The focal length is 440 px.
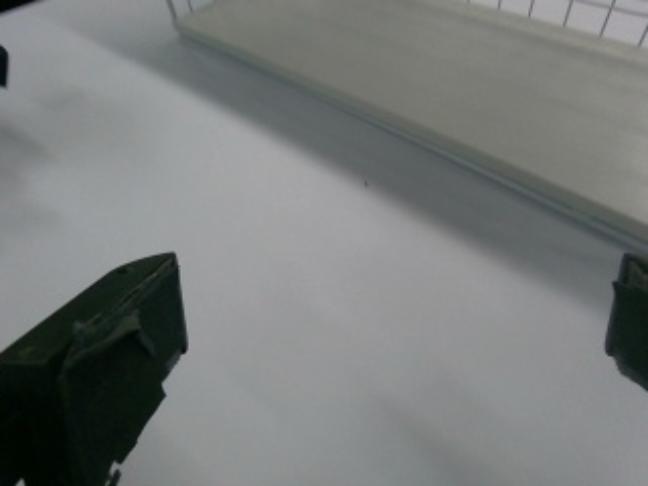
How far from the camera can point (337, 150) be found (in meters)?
0.26

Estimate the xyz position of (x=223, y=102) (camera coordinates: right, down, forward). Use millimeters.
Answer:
(-67, -96, 303)

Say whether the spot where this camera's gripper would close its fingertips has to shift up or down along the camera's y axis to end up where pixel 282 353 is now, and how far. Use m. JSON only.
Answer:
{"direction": "down", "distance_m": 0.039}

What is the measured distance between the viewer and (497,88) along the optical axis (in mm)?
255

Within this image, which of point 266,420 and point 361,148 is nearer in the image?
point 266,420

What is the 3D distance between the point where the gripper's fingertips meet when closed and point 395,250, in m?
0.10

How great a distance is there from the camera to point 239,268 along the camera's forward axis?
0.700ft

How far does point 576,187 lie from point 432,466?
0.460 ft

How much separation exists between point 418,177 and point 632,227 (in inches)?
4.13

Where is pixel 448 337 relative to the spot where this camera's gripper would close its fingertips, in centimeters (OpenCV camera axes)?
(3.5, 3.2, 6.7)

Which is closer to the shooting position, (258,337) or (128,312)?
(128,312)

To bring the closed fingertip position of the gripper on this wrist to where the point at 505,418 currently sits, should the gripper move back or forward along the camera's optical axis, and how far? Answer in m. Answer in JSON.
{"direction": "forward", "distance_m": 0.044}

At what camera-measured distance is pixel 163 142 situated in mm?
281

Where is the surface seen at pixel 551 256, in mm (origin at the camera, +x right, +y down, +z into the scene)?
(106, 6, 196)

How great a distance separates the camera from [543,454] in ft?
0.48

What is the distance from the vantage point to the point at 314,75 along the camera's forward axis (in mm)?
282

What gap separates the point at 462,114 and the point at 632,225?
105 millimetres

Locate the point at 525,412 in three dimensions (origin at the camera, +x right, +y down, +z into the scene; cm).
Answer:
(7.4, 6.2, 15.6)

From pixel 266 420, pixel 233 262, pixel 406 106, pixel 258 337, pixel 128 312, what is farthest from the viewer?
pixel 406 106

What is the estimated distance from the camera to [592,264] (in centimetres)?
19.0

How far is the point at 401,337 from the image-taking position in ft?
0.59

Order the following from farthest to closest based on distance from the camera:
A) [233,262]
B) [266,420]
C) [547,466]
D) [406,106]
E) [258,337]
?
[406,106], [233,262], [258,337], [266,420], [547,466]

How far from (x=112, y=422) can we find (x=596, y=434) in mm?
156

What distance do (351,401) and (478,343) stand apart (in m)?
0.06

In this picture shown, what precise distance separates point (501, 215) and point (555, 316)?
0.193 feet

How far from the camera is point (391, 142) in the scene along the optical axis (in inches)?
10.15

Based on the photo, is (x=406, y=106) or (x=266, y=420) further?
(x=406, y=106)
